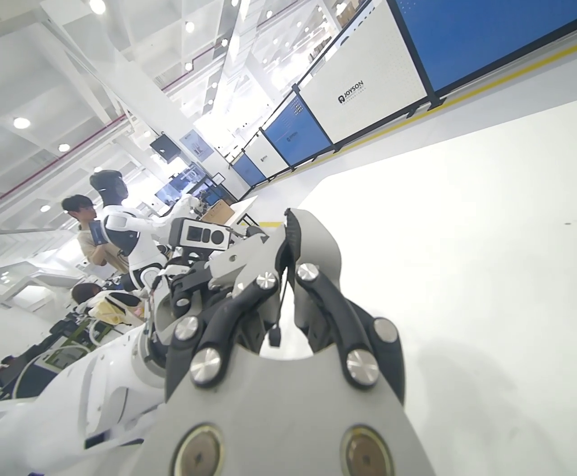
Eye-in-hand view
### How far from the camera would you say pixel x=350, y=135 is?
266cm

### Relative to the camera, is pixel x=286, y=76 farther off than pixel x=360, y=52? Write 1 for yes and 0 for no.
1

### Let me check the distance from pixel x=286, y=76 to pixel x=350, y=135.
370cm

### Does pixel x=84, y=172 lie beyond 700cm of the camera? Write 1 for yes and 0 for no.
0

